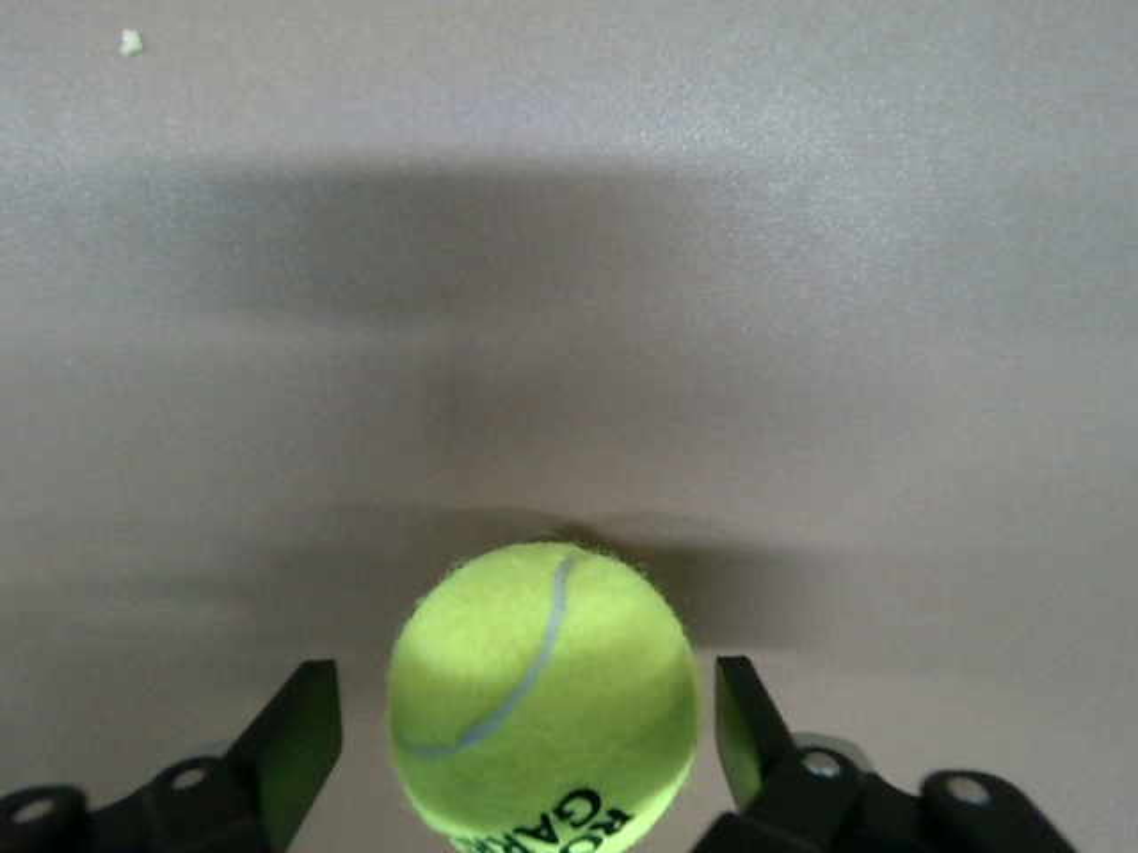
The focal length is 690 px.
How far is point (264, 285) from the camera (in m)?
0.16
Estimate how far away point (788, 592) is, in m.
0.18
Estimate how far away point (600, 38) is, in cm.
14.0
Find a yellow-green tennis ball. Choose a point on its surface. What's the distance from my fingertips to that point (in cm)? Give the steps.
Where the fingertips would meet: pixel (527, 679), depth ~ 16.4 cm
Yellow-green tennis ball: pixel (543, 688), depth ~ 12.6 cm
Forward = object depth - fingertip depth = 12.6 - 16.4 = -3.8 cm
Right of the fingertips ~ 0.5 cm
Down from the fingertips ~ -1.2 cm
Straight-line distance = sqrt(forward**2 + right**2 + down**2) = sqrt((-3.8)**2 + 0.5**2 + (-1.2)**2) = 4.0 cm
